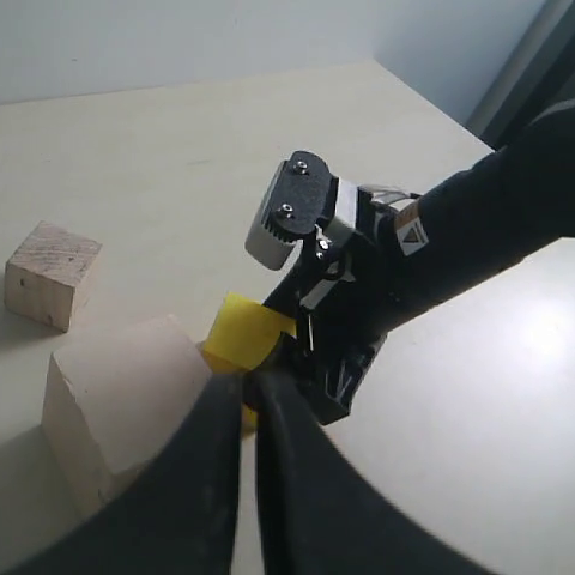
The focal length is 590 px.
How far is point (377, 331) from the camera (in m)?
0.342
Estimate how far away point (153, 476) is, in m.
0.079
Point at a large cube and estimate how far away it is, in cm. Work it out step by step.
Location: (114, 394)
Opposite edges: (55, 457), (178, 326)
Size in pixels = sqrt((178 - 55)^2 + (457 - 326)^2) = 180 px
Physical size ≈ 10.6 cm
Distance from the camera = focal length * physical size / size in pixels = 590 * 10.6 / 180 = 34.7 cm
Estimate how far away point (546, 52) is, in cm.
127.9
